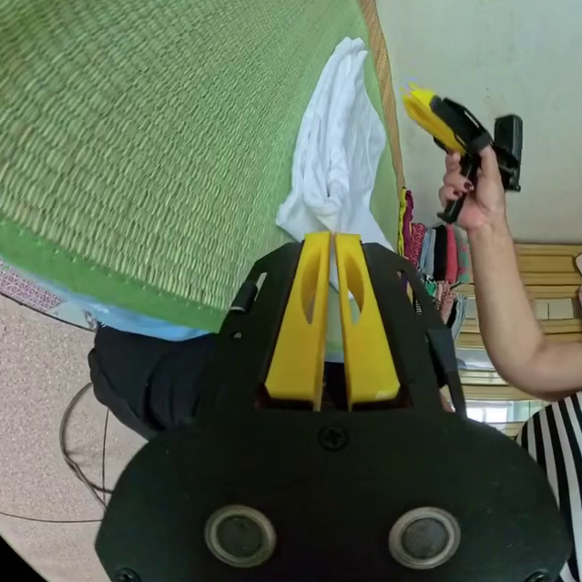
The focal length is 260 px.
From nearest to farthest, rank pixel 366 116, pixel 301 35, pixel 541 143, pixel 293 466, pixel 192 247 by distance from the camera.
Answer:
pixel 293 466, pixel 192 247, pixel 301 35, pixel 366 116, pixel 541 143

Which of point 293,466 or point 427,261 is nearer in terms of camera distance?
point 293,466

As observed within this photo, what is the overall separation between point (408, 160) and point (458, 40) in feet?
2.975

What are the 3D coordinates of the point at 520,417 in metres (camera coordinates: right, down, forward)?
(1.997, 1.302, 1.598)

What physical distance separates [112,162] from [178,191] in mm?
54

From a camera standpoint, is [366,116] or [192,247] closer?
[192,247]

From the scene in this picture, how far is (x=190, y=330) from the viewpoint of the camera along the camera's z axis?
0.658ft

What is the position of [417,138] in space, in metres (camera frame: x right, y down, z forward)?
(0.785, -0.948, 1.282)

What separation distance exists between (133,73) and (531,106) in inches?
68.24

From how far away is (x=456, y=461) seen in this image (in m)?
0.043

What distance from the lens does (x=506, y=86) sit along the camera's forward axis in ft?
2.307

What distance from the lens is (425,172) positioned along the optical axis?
1.532 metres

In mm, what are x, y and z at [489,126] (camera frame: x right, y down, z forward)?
(1084, -883, 923)

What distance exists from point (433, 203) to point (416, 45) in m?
1.312

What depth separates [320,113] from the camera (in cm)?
31.8

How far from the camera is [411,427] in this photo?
5.1 centimetres

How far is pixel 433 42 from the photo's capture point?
681 millimetres

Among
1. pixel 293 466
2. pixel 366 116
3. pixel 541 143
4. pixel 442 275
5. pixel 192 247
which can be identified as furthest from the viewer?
pixel 442 275

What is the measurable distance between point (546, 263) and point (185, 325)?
10.023ft

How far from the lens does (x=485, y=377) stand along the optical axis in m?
1.869

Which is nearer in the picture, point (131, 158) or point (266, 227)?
point (131, 158)

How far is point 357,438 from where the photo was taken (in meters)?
0.052

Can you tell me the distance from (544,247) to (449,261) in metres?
1.333
